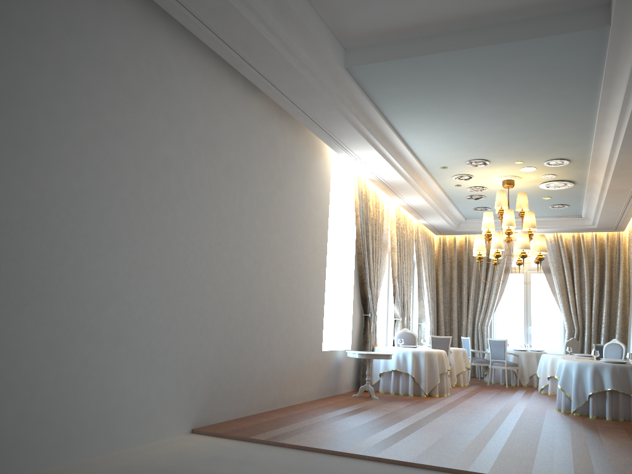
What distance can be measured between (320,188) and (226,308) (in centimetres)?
328

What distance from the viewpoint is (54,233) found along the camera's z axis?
14.1 feet

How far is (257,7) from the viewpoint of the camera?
5.29 metres

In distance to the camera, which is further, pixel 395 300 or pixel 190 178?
pixel 395 300

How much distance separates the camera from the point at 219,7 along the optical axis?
16.9ft

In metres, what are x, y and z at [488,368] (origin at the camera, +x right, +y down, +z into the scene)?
(4.41, 3.35, 13.98)

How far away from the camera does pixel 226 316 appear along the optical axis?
6.49 m

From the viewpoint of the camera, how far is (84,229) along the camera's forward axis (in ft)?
15.0

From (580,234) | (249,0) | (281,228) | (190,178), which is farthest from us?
(580,234)

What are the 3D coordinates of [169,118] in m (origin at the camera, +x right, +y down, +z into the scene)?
(-1.50, -1.21, 5.60)

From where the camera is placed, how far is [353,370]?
10370 mm

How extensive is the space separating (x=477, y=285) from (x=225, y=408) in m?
11.0

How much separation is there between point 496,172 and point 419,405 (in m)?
4.79

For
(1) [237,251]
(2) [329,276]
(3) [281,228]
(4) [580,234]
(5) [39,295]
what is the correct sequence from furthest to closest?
(4) [580,234] > (2) [329,276] > (3) [281,228] > (1) [237,251] > (5) [39,295]

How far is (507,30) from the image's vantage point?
601cm

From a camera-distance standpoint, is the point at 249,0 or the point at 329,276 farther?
the point at 329,276

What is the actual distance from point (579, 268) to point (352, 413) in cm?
992

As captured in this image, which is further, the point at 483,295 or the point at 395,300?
the point at 483,295

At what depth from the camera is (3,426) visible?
3.88 meters

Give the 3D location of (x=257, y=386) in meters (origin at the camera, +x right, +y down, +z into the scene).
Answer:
(-0.76, 1.94, 7.12)

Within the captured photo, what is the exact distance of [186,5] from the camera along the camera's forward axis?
515cm

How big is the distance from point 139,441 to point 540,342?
19.1 m

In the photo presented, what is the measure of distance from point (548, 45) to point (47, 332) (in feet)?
18.7
